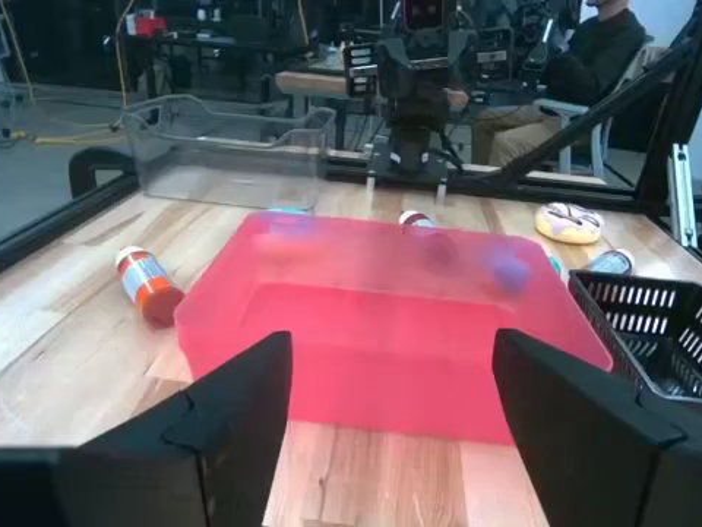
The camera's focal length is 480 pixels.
The point at column 650, row 176 sits 68.3 centimetres from the camera.
Relative to the camera, the point at column 389, row 68 sits at a depth of 51.5 centimetres.
As the crow flies, the point at column 603, row 240 to the point at column 141, row 84 is 521.5 centimetres.
In terms of distance to the camera, between the point at column 616, row 186 and the point at column 603, row 240 the larger belongs to the point at column 616, row 186.
In this photo, of the point at column 328, row 255 and the point at column 141, row 84, the one closer to the camera is the point at column 328, row 255.
The camera sees the point at column 280, row 34 at a depth of 451.0 centimetres.
The segment joining the point at column 389, row 68 and the point at column 280, row 34 has a length of 450.8 centimetres.
Between the point at column 328, row 255 and the point at column 650, row 176, the distance is 53.5 centimetres.
